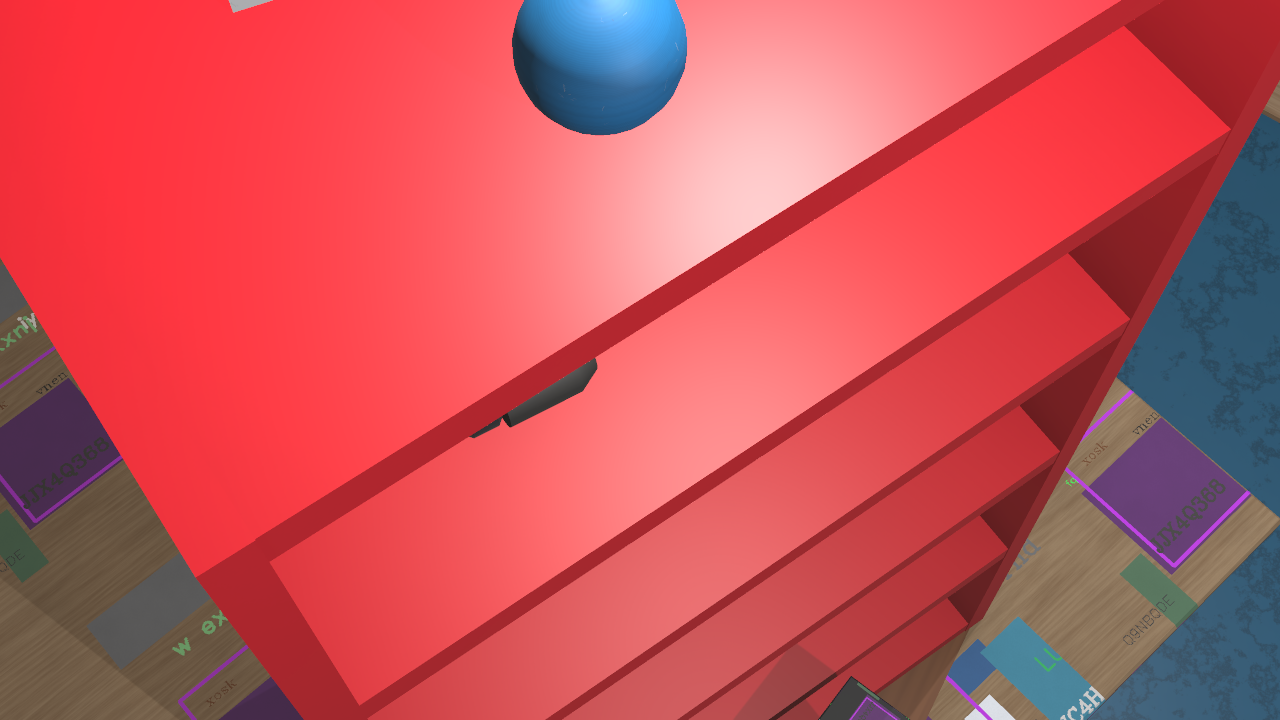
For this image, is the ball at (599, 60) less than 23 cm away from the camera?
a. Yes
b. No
b. No
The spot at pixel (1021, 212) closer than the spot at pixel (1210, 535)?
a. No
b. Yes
b. Yes
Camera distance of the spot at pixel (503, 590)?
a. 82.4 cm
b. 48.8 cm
b. 48.8 cm
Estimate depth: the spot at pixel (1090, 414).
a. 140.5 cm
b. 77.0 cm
b. 77.0 cm
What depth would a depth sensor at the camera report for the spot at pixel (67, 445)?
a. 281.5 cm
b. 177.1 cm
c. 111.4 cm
c. 111.4 cm
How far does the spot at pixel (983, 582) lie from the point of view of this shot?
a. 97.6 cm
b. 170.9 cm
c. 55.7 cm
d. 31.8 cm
a. 97.6 cm
